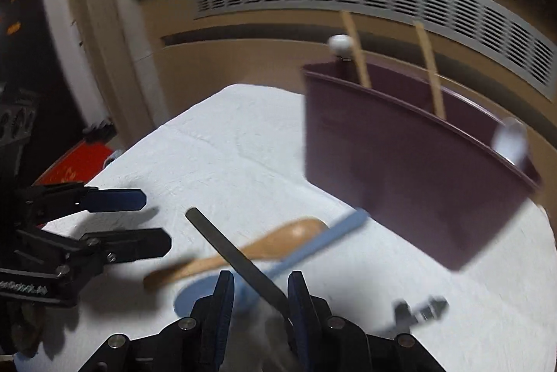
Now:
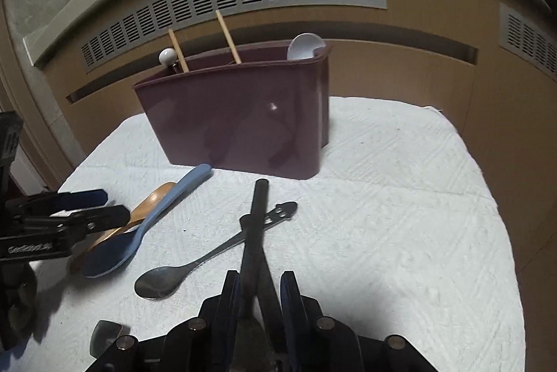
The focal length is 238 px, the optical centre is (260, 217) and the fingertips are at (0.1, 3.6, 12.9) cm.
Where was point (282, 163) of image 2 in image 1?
[439, 244]
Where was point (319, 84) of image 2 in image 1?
[523, 202]
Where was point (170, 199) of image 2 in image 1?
[320, 243]
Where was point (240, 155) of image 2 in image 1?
[401, 213]
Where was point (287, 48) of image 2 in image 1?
[493, 129]
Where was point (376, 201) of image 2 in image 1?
[499, 317]
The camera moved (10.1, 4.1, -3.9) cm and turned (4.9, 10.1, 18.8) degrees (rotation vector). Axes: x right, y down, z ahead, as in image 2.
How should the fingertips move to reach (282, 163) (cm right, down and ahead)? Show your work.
In image 1: (439, 244)
Lens distortion: too large to triangulate
Depth ≈ 20.0 cm
Right of the camera = (x − centre x) × depth ÷ focal length = (282 − 260) × 20.0 ÷ 238 = 1.8 cm
Down from the camera = (y − centre y) × depth ÷ focal length = (163 − 217) × 20.0 ÷ 238 = -4.5 cm
Offset = (right, down, depth) − fingertips = (1.8, -4.5, 20.0) − (0.1, 3.6, 12.9) = (1.7, -8.1, 7.1) cm
Would the fingertips close on that exact spot? no
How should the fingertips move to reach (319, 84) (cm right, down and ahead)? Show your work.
In image 1: (523, 202)
Lens distortion: too large to triangulate
Depth ≈ 15.1 cm
Right of the camera ≈ 4.3 cm
Down from the camera ≈ -9.6 cm
Offset = (right, down, depth) − fingertips = (4.3, -9.6, 15.1) − (0.1, 3.6, 12.9) = (4.2, -13.2, 2.2) cm
Would the fingertips close on that exact spot? no
